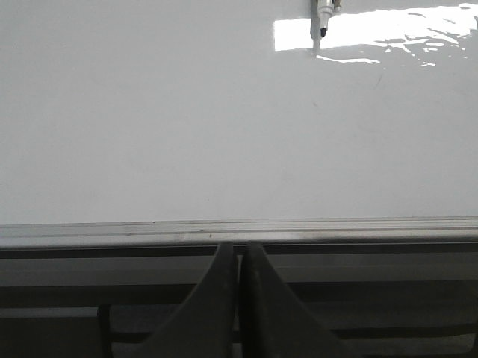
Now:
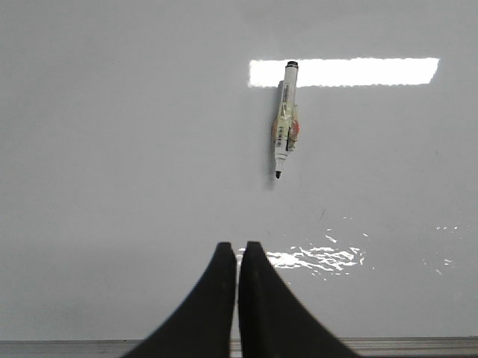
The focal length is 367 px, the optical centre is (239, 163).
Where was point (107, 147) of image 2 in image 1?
[122, 18]
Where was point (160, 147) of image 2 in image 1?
[183, 15]
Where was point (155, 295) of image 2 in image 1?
[186, 174]
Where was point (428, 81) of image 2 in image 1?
out of view
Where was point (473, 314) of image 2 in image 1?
out of view
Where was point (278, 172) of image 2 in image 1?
[323, 30]
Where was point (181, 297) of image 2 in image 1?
[216, 175]
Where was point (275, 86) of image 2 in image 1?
out of view
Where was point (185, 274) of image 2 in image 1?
[219, 150]
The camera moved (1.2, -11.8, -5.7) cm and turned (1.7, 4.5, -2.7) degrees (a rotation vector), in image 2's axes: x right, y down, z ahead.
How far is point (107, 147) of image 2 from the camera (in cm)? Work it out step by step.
Same point in image 1: (122, 18)
Lens distortion: small
Corrected for the turn = (122, 18) rotated by (-1.7, -4.5, 2.7) degrees = (98, 21)
Shift in y = 21 - 147 = -126 px
Pixels from centre = 21 - 163 = -142 px
Depth = (focal length · move down - pixels from centre · move ahead) / shift = (367 · (-11.8) - (-142) · (-5.7)) / (-126) = (-4330.6 - 809.4) / (-126) = -5140 / (-126) = 40.8 cm
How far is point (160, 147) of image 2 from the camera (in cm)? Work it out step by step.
Same point in image 1: (183, 15)
Lens distortion: small
Corrected for the turn = (183, 15) rotated by (-1.7, -4.5, 2.7) degrees = (161, 22)
Shift in y = 22 - 147 = -125 px
Pixels from centre = 22 - 163 = -141 px
Depth = (focal length · move down - pixels from centre · move ahead) / shift = (367 · (-11.8) - (-141) · (-5.7)) / (-125) = (-4330.6 - 803.7) / (-125) = -5134.3 / (-125) = 41.1 cm
